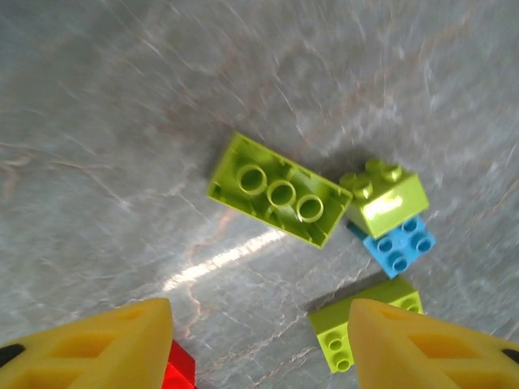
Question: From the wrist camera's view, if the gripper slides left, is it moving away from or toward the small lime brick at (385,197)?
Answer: away from

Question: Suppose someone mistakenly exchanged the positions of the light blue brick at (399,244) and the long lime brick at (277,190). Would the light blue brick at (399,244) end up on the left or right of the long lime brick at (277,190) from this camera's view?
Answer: left

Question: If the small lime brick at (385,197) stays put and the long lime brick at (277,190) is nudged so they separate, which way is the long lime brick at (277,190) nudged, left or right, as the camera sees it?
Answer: left

